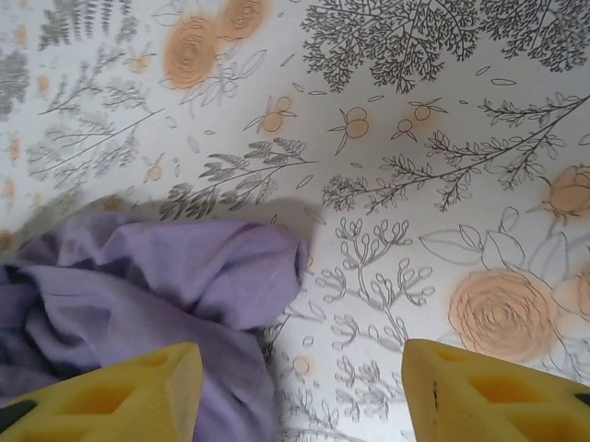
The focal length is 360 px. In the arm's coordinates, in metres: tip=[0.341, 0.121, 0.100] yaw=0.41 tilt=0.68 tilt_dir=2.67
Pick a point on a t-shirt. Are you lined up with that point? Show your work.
T-shirt: pixel (166, 276)
Spot straight below the gripper: (383, 307)
Gap right in the image ≈ -0.113 m
Gap up in the image ≈ 0.013 m
Image right, in the arm's axes = (cos(yaw), sin(yaw)) = (cos(0.41), sin(0.41)) = (0.917, 0.399)
Image up, in the arm's axes = (-sin(yaw), cos(yaw)) = (-0.399, 0.917)
Move = gap right × image right + gap up × image up = -0.113 × (0.917, 0.399) + 0.013 × (-0.399, 0.917) = (-0.109, -0.033) m
Target = tip + move = (0.341, 0.121) + (-0.109, -0.033) = (0.232, 0.088) m
Distance to move = √((-0.109)² + (-0.033)²) = 0.114 m
Lined up (within 0.02 m)? 0.114 ≥ 0.02, so no
